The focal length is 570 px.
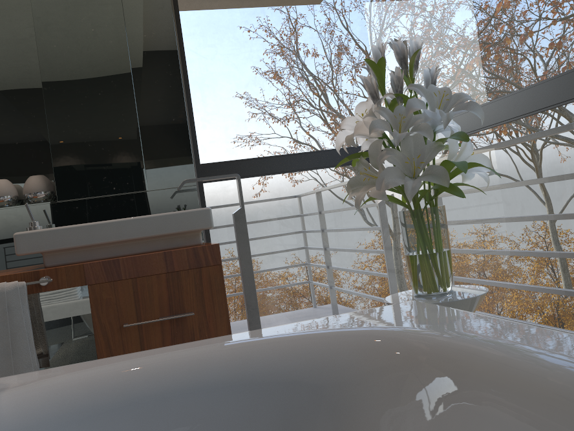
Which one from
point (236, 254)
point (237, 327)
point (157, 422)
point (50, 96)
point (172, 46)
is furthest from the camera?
point (237, 327)

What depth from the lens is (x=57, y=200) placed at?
252 cm

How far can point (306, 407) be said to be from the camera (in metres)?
1.19

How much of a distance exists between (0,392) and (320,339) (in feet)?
2.17

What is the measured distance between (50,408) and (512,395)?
84cm

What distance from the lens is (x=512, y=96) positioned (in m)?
1.95

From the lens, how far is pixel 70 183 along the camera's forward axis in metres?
2.54

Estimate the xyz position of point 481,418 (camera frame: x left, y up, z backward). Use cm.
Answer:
(-31, -32, -92)

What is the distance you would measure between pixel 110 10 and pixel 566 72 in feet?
6.38

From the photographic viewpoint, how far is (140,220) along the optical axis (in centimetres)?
223

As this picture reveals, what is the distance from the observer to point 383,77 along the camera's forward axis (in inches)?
69.3

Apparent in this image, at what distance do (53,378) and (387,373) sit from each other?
69cm

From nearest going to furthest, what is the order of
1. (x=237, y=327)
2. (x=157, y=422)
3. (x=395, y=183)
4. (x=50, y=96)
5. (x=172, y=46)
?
1. (x=157, y=422)
2. (x=395, y=183)
3. (x=50, y=96)
4. (x=172, y=46)
5. (x=237, y=327)

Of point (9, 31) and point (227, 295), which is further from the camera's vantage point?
point (227, 295)

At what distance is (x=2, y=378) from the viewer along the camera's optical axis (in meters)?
1.27

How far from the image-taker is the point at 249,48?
17.8ft

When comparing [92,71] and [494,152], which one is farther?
[494,152]

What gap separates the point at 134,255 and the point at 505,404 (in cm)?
158

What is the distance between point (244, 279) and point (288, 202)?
2.94 meters

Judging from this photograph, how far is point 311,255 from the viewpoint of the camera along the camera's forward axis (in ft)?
17.3

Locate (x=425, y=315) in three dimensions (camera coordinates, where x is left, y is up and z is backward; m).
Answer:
(-0.32, -0.23, -1.31)

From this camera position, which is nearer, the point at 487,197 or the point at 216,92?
the point at 487,197

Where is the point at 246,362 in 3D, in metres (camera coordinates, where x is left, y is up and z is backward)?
(0.09, -0.32, -1.24)
